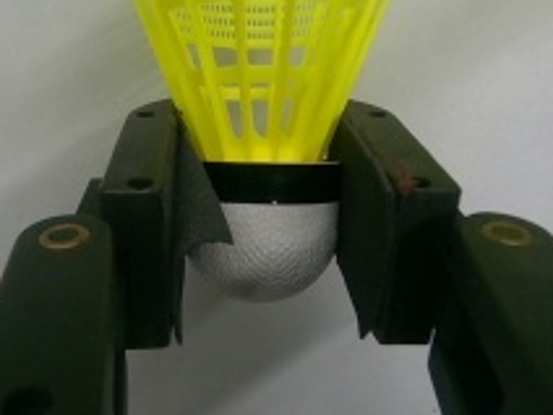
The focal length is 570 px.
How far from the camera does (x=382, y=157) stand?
0.293 ft

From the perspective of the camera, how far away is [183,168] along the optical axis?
96 mm

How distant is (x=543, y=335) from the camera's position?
6.3cm

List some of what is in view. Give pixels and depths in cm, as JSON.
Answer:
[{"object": "yellow shuttlecock", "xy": [267, 27], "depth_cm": 9.2}]

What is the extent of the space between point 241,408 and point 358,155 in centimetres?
5.8

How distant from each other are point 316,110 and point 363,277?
3.0cm

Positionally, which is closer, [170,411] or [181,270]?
[181,270]

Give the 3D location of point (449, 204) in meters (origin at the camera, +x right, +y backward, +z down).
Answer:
(0.024, -0.081, 0.000)

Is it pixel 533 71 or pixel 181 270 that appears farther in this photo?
pixel 533 71

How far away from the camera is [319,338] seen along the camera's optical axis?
0.121 metres

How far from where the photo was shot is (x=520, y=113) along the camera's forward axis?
0.136 m

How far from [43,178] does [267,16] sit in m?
0.060

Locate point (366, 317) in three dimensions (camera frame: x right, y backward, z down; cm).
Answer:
(1.4, -9.2, 1.7)

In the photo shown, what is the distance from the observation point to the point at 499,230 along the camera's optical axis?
81 mm

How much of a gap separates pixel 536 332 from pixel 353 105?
0.189 ft

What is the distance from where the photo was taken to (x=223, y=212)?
3.73 inches

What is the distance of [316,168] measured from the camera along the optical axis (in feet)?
0.329

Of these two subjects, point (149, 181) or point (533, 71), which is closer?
point (149, 181)
